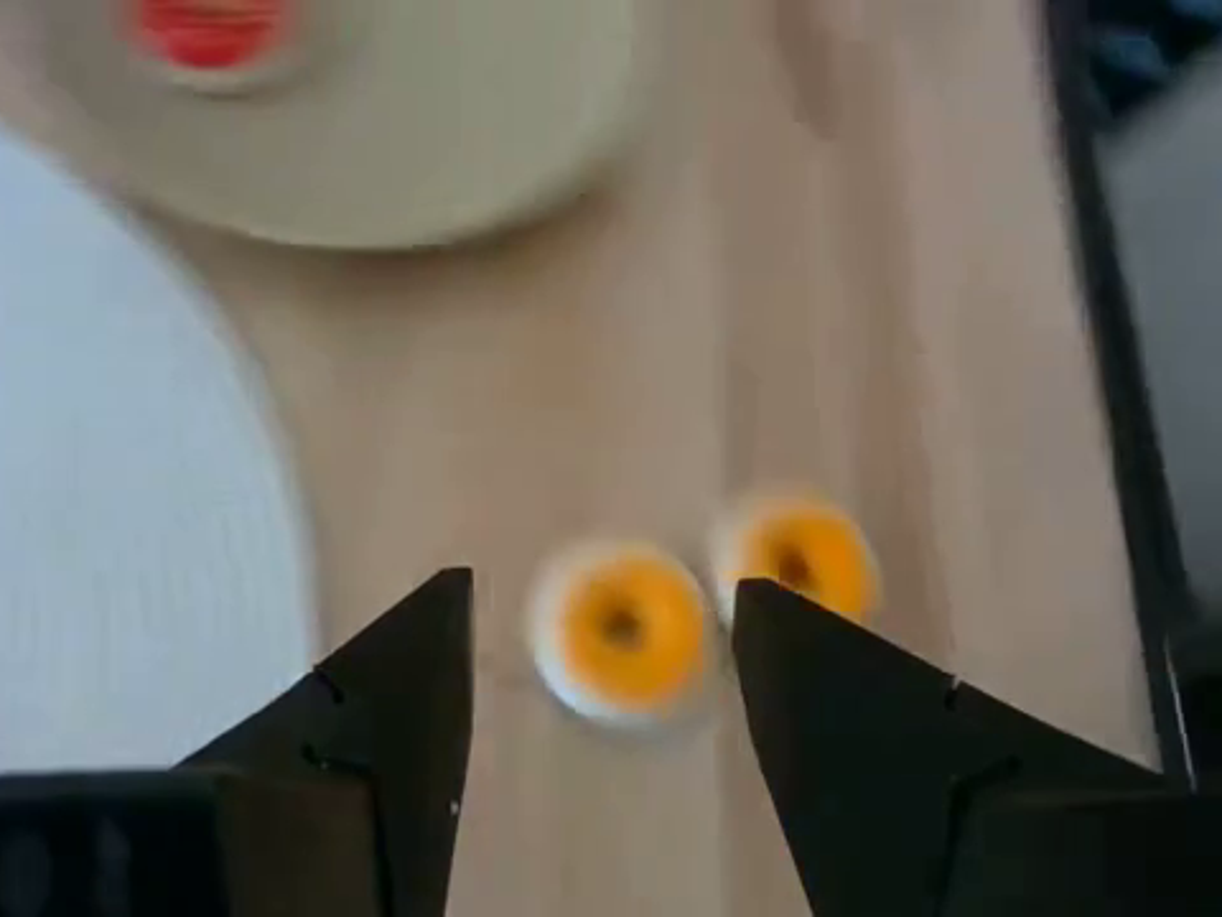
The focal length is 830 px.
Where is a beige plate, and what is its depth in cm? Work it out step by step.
Location: (446, 118)
Opposite edges: (92, 124), (625, 124)
Size in the image = 625 - 92 = 533 px
Actual size ~ 16.8 cm
Distance = focal length * actual size / size in the image = 830 * 16.8 / 533 = 26.2 cm
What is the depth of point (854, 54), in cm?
32.0
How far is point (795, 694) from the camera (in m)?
0.085
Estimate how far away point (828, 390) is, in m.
0.272
